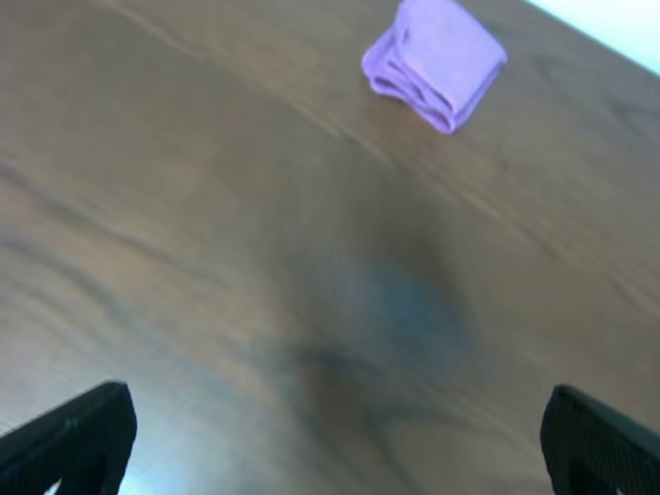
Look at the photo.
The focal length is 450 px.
> Which is at a greater distance from the camera, pixel [334, 414] or pixel [615, 344]? Answer in a sentence.
Measured from the camera, the farther of pixel [334, 414] and pixel [615, 344] is pixel [615, 344].
> How far off is pixel [535, 242] from whoever took this picture in centimeters? Answer in a sentence.
Looking through the camera, pixel [535, 242] is about 42.8 centimetres away.
> Estimate how far from the lens pixel [52, 180] is. Measure in centimeters. Answer in a sentence.
The distance between the lens and pixel [52, 180] is 35.8 centimetres.
